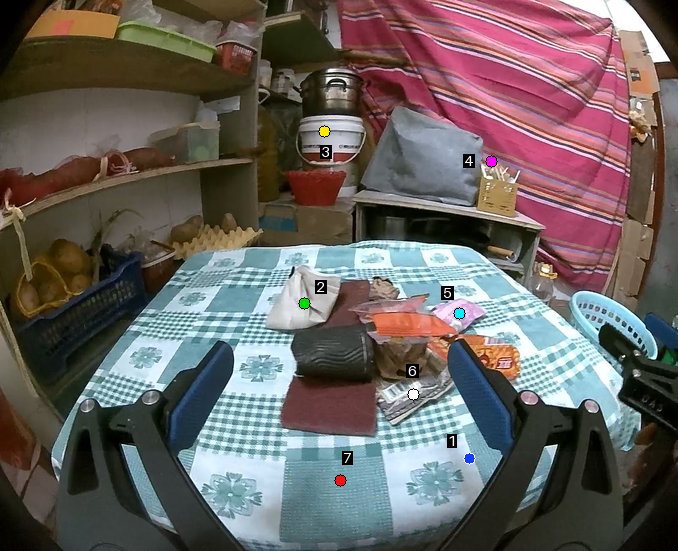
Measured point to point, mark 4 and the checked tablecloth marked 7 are 1340 mm apart.
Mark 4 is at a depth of 1034 mm.
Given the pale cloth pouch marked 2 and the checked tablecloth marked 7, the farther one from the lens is the pale cloth pouch.
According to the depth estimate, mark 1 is 162 mm from the camera.
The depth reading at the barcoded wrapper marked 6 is 230 mm.
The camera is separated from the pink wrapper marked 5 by 325 mm.
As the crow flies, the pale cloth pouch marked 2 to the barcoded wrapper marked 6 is 172 mm.
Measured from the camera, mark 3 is 1004 mm away.
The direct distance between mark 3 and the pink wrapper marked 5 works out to 965 mm.
